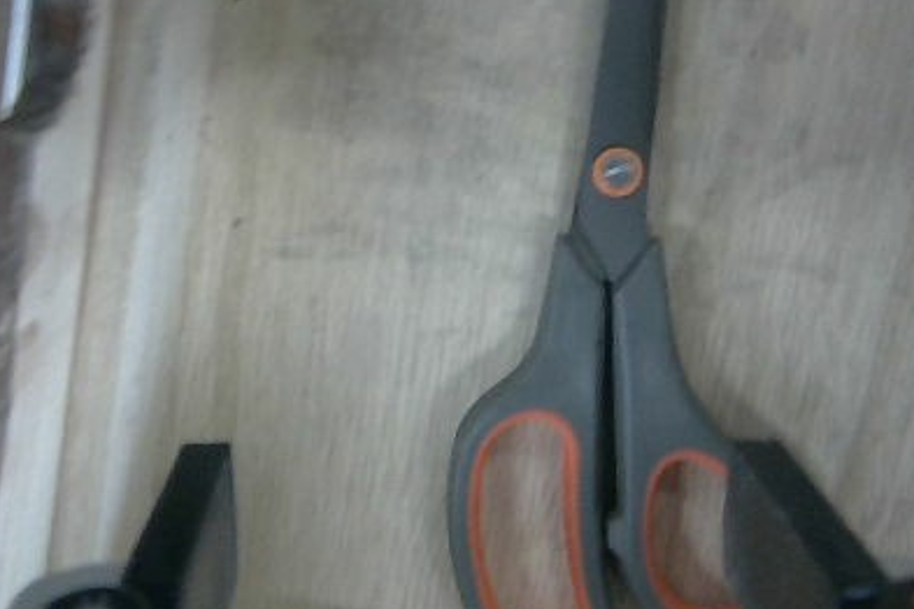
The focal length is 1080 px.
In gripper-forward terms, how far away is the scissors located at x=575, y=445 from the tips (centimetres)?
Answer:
6 centimetres.
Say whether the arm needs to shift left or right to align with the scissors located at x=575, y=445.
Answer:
Right.
